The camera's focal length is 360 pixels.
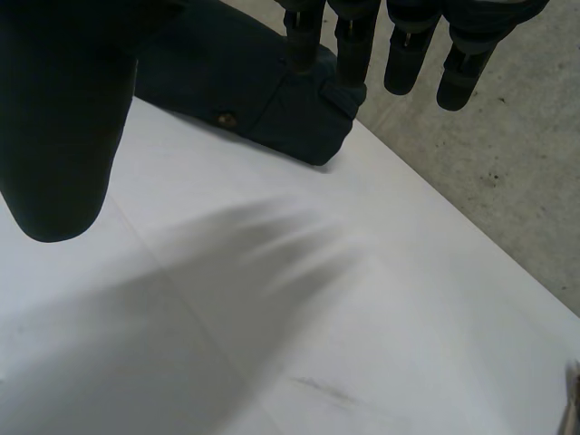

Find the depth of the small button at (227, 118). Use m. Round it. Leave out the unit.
0.39
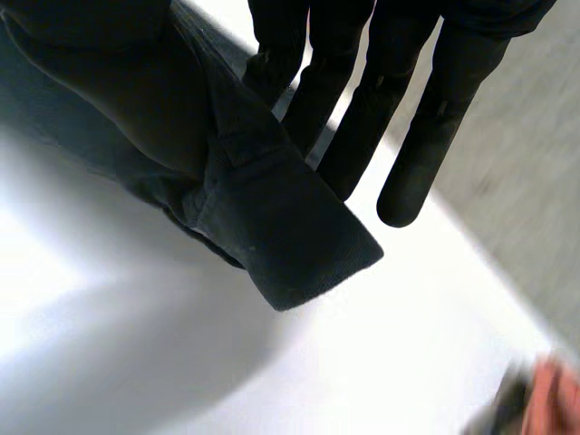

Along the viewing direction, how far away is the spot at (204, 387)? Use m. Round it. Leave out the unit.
0.23
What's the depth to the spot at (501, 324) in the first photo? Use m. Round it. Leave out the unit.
0.37
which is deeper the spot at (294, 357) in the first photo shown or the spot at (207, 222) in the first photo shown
spot at (207, 222) in the first photo shown
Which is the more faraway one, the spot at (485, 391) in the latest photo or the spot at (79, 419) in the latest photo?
spot at (485, 391) in the latest photo
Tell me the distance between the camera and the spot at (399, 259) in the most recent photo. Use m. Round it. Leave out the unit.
0.43
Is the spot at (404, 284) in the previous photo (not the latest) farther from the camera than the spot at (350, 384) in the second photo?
Yes
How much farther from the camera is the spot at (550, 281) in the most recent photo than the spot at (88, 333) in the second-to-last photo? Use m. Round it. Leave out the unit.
0.37
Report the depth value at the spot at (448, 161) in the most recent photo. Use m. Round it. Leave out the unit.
0.62
